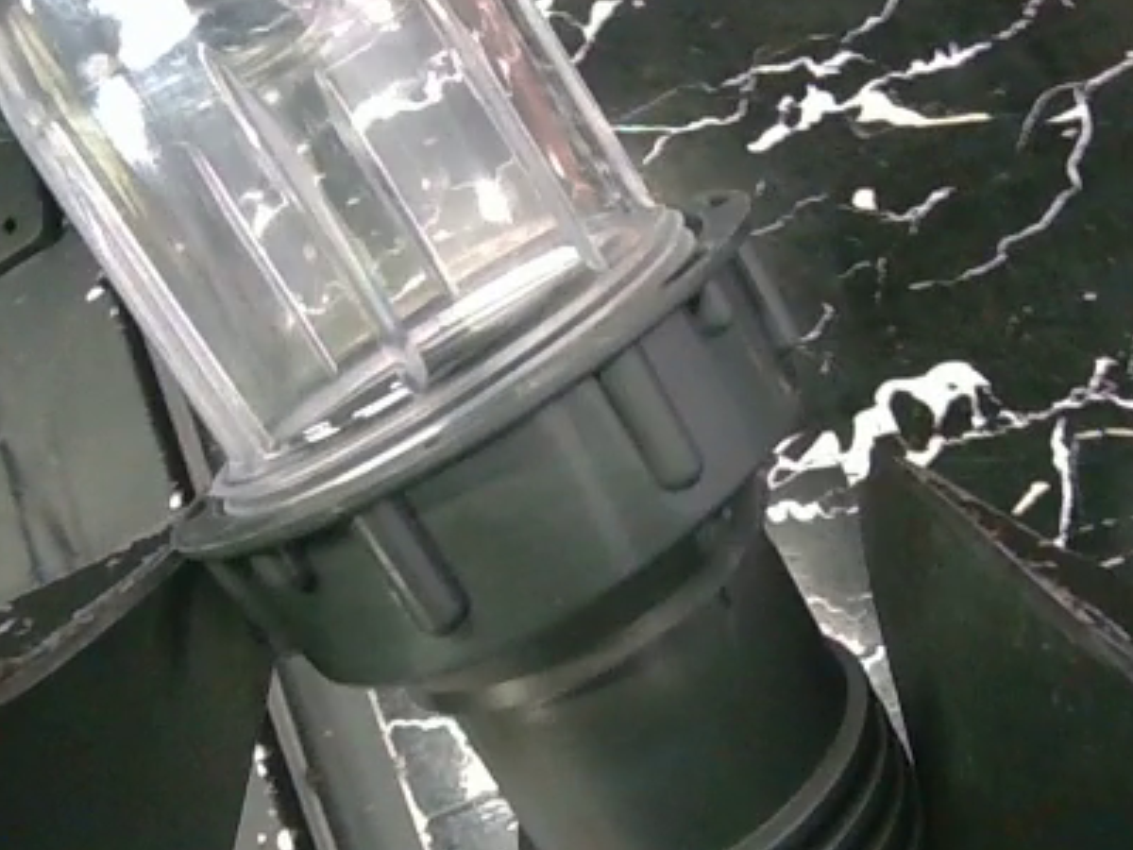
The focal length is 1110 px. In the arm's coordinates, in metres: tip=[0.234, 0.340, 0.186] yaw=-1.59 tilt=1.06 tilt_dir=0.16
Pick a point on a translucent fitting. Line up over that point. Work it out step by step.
Translucent fitting: pixel (327, 145)
Where the gripper would land: (573, 471)
Gap right in the image ≈ 0.002 m
Gap up in the image ≈ 0.024 m
Image right, in the arm's axes = (cos(yaw), sin(yaw)) = (cos(-1.59), sin(-1.59)) = (-0.019, -1.000)
Image up, in the arm's axes = (-sin(yaw), cos(yaw)) = (1.000, -0.019)
Move = gap right * image right + gap up * image up = 0.002 * (-0.019, -1.000) + 0.024 * (1.000, -0.019) = (0.024, -0.002) m
Goal = tip + move = (0.234, 0.340) + (0.024, -0.002) = (0.258, 0.338) m
Length of the move = sqrt(0.024^2 + (-0.002)^2) = 0.024 m
Lined up before moving (within 0.02 m)? 0.024 >= 0.02, so no
